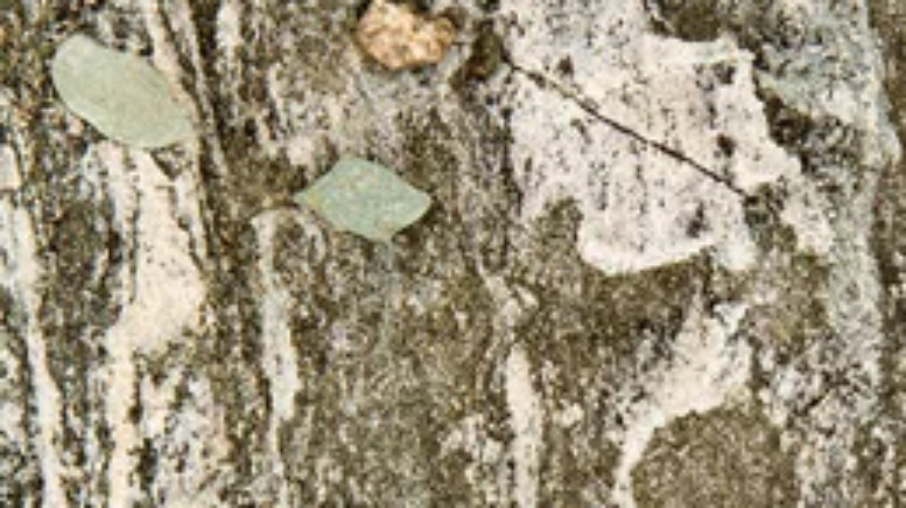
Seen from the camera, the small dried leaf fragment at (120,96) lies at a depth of 41.7 centimetres.
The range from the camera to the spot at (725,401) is 42.0 centimetres.
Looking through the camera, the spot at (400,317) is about 42.1 centimetres away.
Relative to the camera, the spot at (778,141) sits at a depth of 41.4 centimetres.
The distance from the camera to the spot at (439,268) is 42.1 centimetres.
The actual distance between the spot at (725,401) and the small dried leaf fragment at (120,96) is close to 10.3 centimetres.
